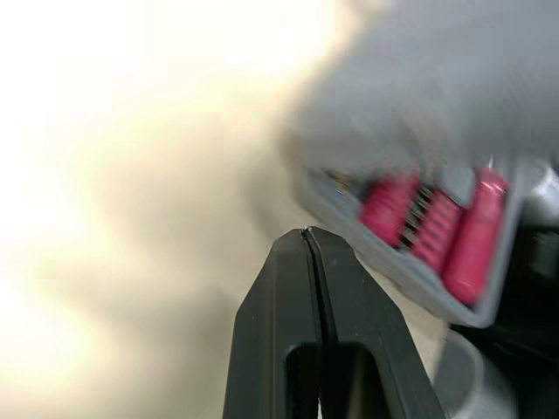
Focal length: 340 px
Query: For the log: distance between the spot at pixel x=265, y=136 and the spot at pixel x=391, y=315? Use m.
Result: around 0.115 meters
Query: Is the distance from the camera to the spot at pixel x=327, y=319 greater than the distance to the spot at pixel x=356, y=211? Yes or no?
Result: no
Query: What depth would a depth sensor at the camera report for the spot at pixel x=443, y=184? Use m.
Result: around 0.183 meters
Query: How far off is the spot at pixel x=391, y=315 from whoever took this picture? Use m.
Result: around 0.063 meters
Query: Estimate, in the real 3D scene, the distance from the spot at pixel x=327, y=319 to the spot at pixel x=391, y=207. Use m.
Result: around 0.116 meters
